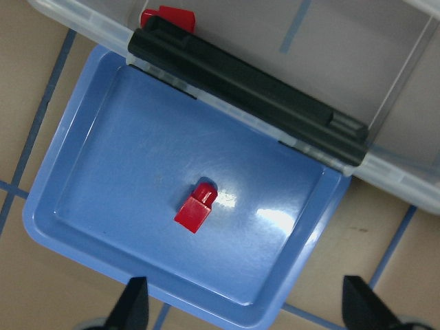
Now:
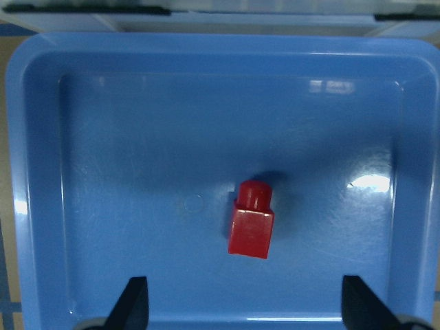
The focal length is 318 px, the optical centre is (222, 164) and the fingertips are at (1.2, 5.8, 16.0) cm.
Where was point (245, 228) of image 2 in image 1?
[190, 209]
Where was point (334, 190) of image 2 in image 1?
[255, 213]
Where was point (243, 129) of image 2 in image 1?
[218, 152]
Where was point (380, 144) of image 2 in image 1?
[296, 198]
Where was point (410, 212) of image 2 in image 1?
[293, 247]
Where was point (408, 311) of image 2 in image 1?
[264, 308]
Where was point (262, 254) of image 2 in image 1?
[193, 230]
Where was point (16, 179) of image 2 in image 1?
[67, 111]
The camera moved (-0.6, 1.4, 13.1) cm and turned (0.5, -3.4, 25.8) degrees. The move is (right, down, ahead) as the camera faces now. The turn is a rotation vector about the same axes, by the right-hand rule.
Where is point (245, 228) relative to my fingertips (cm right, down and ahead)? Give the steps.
In image 1: (190, 209)
Lens distortion: small
With the camera's turn undone = (190, 209) rotated by (-0.5, 3.4, -25.8) degrees = (232, 217)
Parallax in x = 232 - 245 = -13 px
Pixels from centre = 232 - 222 = 10 px
Depth = (focal length × move right - pixels from centre × move ahead) / parallax = (318 × (-0.6) - 10 × 13.1) / (-13) = (-190.8 - 131) / (-13) = -321.8 / (-13) = 24.8 cm
Right of the camera = (x - centre x) × depth / focal length = (245 - 222) × 24.8 / 318 = 1.8 cm
Down from the camera = (y - centre y) × depth / focal length = (228 - 164) × 24.8 / 318 = 5.0 cm
From the fingertips = (right, down, depth) - fingertips = (1.8, 5.0, 24.8) - (1.2, 5.8, 16.0) = (0.6, -0.8, 8.8) cm
Would closing now pinch that exact spot? no
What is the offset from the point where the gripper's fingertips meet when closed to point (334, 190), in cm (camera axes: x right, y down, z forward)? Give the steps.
In image 1: (255, 213)
Lens distortion: small
With the camera's turn undone = (255, 213) rotated by (-0.5, 3.4, -25.8) degrees = (293, 193)
Parallax in x = 293 - 334 = -41 px
Pixels from centre = 293 - 222 = 71 px
Depth = (focal length × move right - pixels from centre × move ahead) / parallax = (318 × (-0.6) - 71 × 13.1) / (-41) = (-190.8 - 930.1) / (-41) = -1120.9 / (-41) = 27.3 cm
Right of the camera = (x - centre x) × depth / focal length = (334 - 222) × 27.3 / 318 = 9.6 cm
Down from the camera = (y - centre y) × depth / focal length = (190 - 164) × 27.3 / 318 = 2.2 cm
From the fingertips = (right, down, depth) - fingertips = (9.6, 2.2, 27.3) - (1.2, 5.8, 16.0) = (8.4, -3.6, 11.3) cm
Would closing now pinch that exact spot? no
